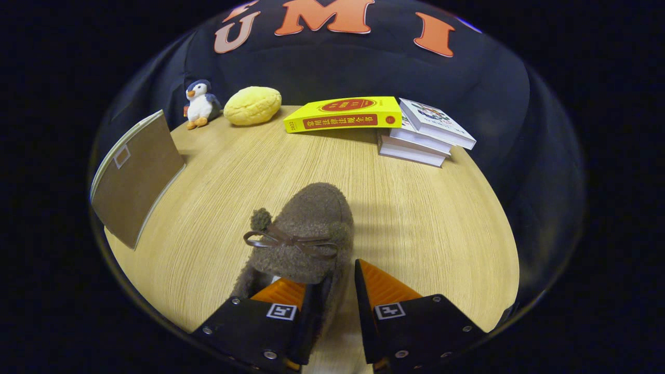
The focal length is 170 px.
Looking at the spot at pixel (290, 82) and the yellow cushion @ (252, 106), the one further back is the spot at pixel (290, 82).
Straight-line distance, the yellow cushion @ (252, 106) to the yellow book @ (344, 115): 25 cm.
Of the wooden table @ (426, 223) and the yellow book @ (344, 115), nearest the camera position is the wooden table.
The image puts the spot at pixel (449, 266) at a depth of 18 cm.
Seen from the camera, the spot at pixel (363, 144) lies further off than the spot at pixel (442, 252) by about 16 cm.
Depth comparison of the spot at pixel (462, 252) and the spot at pixel (386, 125): the farther is the spot at pixel (386, 125).
The image puts the spot at pixel (389, 248) at a depth of 20 cm.
The real-world distance between the spot at pixel (442, 252) and the wooden table @ (426, 223) is approximately 6 cm.
